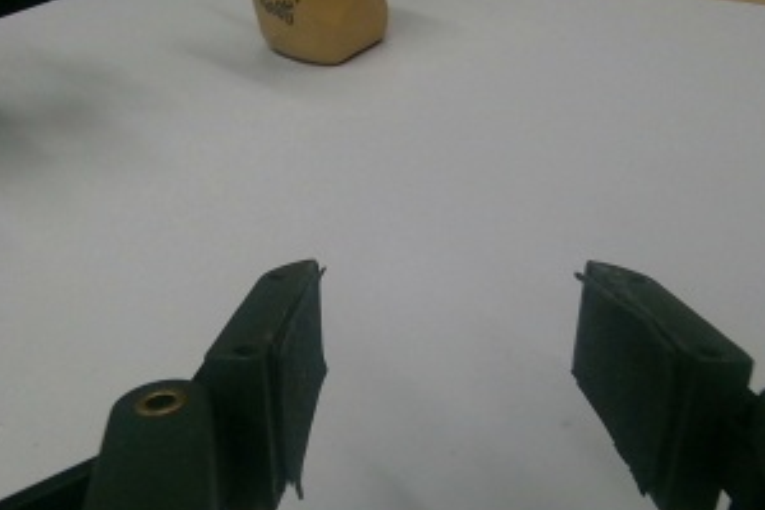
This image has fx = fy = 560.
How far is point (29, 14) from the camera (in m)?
0.452
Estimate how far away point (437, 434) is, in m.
0.159
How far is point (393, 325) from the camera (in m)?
0.189
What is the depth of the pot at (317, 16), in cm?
33.7
